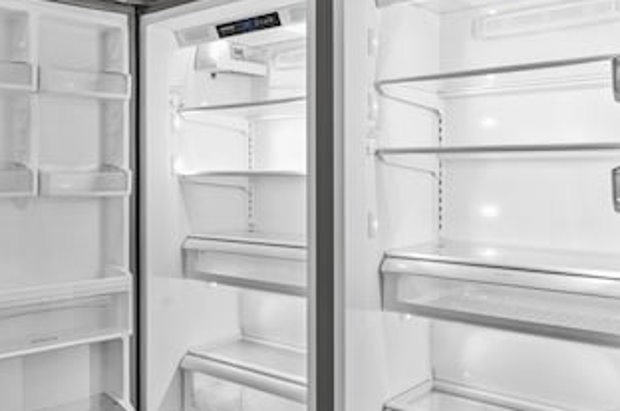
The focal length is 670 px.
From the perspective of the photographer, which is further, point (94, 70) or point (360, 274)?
point (94, 70)

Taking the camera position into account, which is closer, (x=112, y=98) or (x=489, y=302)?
(x=489, y=302)

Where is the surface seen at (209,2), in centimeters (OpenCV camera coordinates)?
(-31, -62, 201)

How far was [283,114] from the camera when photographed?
231cm

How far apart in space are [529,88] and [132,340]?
1.46 meters

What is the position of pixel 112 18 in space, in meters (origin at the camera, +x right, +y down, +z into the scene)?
(-0.65, -0.61, 2.12)

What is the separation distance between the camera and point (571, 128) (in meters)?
1.87

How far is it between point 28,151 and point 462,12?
1.34 meters

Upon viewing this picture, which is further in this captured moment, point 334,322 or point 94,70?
point 94,70

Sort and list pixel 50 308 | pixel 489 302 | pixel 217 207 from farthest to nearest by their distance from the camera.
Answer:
pixel 217 207, pixel 50 308, pixel 489 302

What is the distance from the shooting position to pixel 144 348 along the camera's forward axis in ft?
7.41

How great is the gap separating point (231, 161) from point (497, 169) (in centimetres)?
94

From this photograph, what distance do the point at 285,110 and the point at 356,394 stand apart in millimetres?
978

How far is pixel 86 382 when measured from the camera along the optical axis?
224 cm

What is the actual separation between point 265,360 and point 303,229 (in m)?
0.47

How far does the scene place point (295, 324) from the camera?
243 cm

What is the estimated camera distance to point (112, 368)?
7.40 feet

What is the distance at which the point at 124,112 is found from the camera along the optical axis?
215cm

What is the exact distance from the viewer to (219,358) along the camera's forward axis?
227 cm

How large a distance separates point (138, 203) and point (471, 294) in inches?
44.2

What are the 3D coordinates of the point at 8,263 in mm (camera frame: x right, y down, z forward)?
(-908, 174, 1951)

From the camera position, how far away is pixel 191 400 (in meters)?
2.38

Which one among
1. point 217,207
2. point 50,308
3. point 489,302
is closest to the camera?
point 489,302
